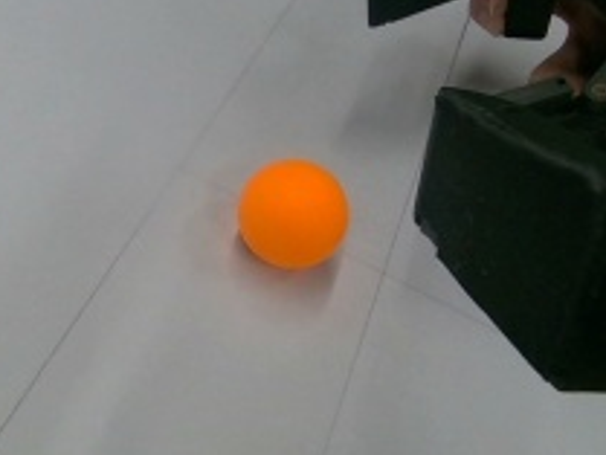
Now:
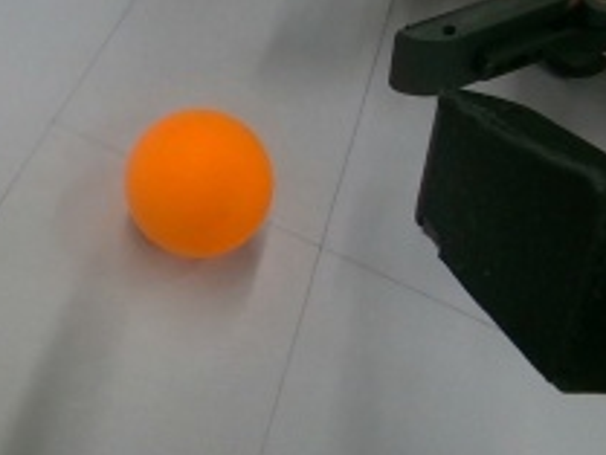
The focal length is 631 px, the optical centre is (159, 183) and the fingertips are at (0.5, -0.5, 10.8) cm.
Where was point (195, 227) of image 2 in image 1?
[288, 245]
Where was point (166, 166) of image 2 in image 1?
[268, 199]
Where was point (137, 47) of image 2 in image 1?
[242, 116]
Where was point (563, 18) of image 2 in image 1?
[570, 104]
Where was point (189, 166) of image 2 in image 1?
[289, 197]
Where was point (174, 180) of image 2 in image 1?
[277, 207]
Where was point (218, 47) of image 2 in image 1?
[306, 119]
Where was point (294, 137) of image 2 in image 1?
[364, 190]
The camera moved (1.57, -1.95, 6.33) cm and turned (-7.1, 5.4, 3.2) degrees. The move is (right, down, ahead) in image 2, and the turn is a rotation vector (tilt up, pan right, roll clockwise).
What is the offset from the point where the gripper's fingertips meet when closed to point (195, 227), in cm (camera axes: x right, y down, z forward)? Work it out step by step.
Match in image 1: (288, 245)
Lens distortion: small
Corrected for the turn = (288, 245) rotated by (7.1, -5.4, -3.2) degrees = (228, 161)
Disparity in y = 161 - 227 = -66 px
Pixels from centre = 161 - 183 = -22 px
Depth = (focal length · move down - pixels from centre · move ahead) / disparity = (631 · (-1.95) - (-22) · 6.33) / (-66) = (-1230.45 - (-139.26)) / (-66) = -1091.19 / (-66) = 16.5 cm
Right of the camera = (x - centre x) · depth / focal length = (195 - 159) · 16.5 / 631 = 0.9 cm
Down from the camera = (y - centre y) · depth / focal length = (227 - 183) · 16.5 / 631 = 1.2 cm
Offset = (right, down, depth) - fingertips = (0.9, 1.2, 16.5) - (0.5, -0.5, 10.8) = (0.4, 1.7, 5.7) cm
If I closed now, would that point be between the fingertips? no
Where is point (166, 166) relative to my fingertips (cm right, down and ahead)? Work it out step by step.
Match in image 1: (268, 199)
Lens distortion: small
Corrected for the turn = (268, 199) rotated by (7.1, -5.4, -3.2) degrees = (206, 116)
Disparity in y = 116 - 166 = -50 px
Pixels from centre = 116 - 183 = -67 px
Depth = (focal length · move down - pixels from centre · move ahead) / disparity = (631 · (-1.95) - (-67) · 6.33) / (-50) = (-1230.45 - (-424.11)) / (-50) = -806.34 / (-50) = 16.1 cm
Right of the camera = (x - centre x) · depth / focal length = (166 - 159) · 16.1 / 631 = 0.2 cm
Down from the camera = (y - centre y) · depth / focal length = (166 - 183) · 16.1 / 631 = -0.4 cm
Offset = (right, down, depth) - fingertips = (0.2, -0.4, 16.1) - (0.5, -0.5, 10.8) = (-0.3, 0.1, 5.3) cm
If I closed now, would that point be between the fingertips? no
